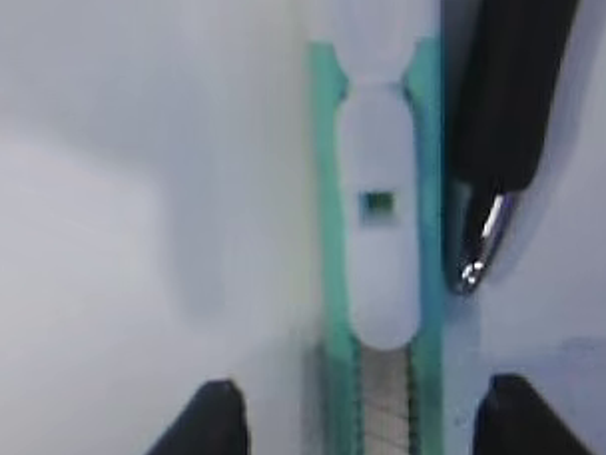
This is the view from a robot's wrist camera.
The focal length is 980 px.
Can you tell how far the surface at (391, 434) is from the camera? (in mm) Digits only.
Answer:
132
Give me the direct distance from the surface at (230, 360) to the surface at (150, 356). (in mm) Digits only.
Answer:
11
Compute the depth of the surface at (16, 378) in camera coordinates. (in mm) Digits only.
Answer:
142
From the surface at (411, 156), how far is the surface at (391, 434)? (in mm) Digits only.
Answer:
40
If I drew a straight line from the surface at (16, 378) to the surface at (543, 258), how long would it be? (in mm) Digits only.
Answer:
75
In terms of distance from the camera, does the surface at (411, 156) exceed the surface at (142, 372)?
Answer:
No.
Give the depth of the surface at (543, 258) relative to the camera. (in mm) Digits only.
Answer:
130
